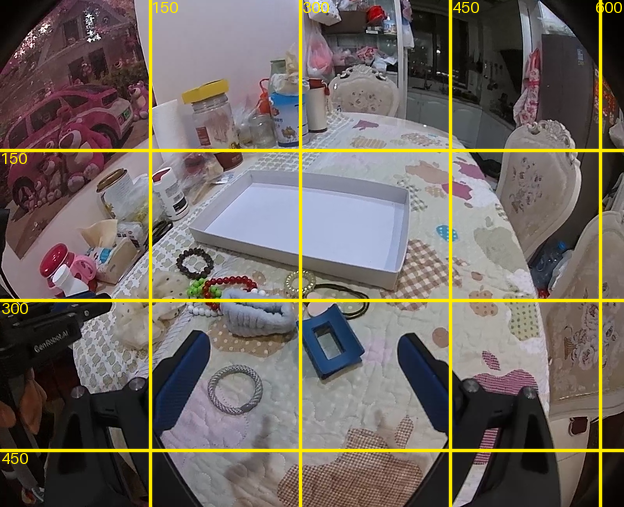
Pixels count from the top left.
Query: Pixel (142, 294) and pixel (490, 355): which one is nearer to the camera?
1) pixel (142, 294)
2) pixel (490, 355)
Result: 2) pixel (490, 355)
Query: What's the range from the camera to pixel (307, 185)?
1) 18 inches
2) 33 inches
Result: 1) 18 inches
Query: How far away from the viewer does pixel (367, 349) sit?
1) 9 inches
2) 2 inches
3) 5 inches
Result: 1) 9 inches
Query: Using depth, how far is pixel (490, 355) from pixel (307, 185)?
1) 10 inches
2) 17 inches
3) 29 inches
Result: 2) 17 inches
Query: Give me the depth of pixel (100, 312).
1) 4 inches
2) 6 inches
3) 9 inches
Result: 2) 6 inches
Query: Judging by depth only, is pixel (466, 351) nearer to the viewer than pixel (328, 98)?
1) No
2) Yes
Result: 2) Yes
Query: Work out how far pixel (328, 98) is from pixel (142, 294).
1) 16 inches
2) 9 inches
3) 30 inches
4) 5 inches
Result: 3) 30 inches
